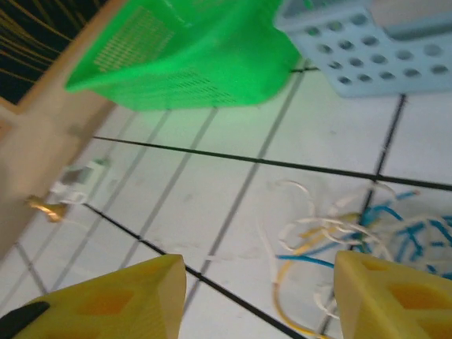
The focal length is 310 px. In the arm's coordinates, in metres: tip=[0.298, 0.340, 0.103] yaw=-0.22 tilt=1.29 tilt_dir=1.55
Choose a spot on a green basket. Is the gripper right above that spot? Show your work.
Green basket: at (196, 49)
Spot straight below the gripper: (366, 336)
Error right in the picture: about -0.038 m
Error up in the picture: about 0.158 m
Picture right, in the arm's axes = (cos(yaw), sin(yaw)) = (cos(-0.22), sin(-0.22)) = (0.976, -0.218)
Picture up, in the arm's axes = (-sin(yaw), cos(yaw)) = (0.218, 0.976)
Move = error right * picture right + error up * picture up = -0.038 * (0.976, -0.218) + 0.158 * (0.218, 0.976) = (-0.003, 0.162) m
New position = tip + move = (0.298, 0.340) + (-0.003, 0.162) = (0.295, 0.502) m
Distance to move = sqrt((-0.003)^2 + 0.162^2) = 0.162 m
Lined up (within 0.02 m)? 0.162 >= 0.02, so no
